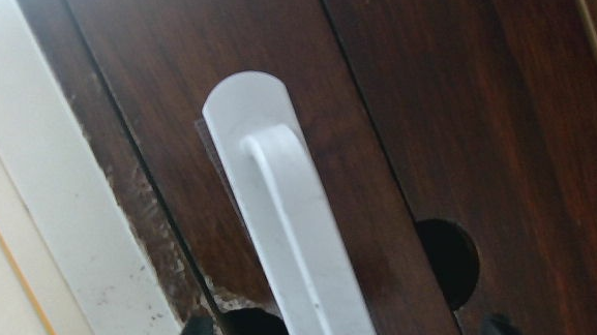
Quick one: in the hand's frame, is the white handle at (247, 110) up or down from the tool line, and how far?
Up 2.6in
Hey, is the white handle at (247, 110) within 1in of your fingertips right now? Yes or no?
No
